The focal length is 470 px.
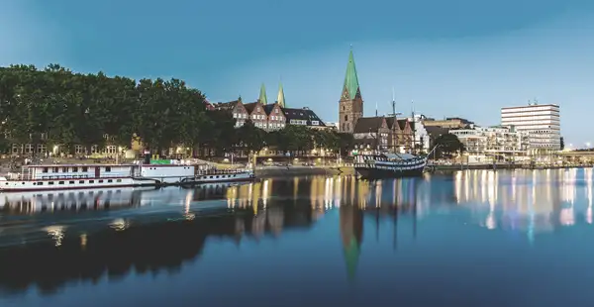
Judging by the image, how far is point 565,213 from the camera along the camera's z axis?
129ft

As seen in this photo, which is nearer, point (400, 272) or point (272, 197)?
point (400, 272)

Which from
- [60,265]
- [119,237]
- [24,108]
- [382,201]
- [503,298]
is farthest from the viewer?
[24,108]

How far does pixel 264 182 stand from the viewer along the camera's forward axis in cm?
7000

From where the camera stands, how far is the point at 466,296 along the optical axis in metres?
16.8

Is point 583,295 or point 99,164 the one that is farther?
point 99,164

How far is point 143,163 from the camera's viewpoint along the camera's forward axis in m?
58.8

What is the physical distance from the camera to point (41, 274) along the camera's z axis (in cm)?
1833

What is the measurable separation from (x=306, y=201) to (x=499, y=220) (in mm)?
17480

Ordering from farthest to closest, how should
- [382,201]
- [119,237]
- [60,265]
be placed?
[382,201]
[119,237]
[60,265]

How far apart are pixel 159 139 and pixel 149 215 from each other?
35732mm

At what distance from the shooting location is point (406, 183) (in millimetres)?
73438

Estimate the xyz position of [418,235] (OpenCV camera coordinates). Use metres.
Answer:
(7.23, 4.87, 28.22)

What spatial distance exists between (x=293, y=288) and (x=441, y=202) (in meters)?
32.2

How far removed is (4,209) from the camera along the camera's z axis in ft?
116

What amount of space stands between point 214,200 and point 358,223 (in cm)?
1636

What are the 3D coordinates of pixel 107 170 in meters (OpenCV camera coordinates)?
(-21.87, 2.00, 54.59)

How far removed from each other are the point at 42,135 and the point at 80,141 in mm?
7184

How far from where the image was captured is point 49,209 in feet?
118

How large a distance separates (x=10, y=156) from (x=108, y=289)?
59.9 meters

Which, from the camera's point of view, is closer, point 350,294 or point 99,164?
point 350,294

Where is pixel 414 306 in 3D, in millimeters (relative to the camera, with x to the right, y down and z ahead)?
(3891, 5073, 15695)

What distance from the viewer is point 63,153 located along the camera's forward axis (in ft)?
229
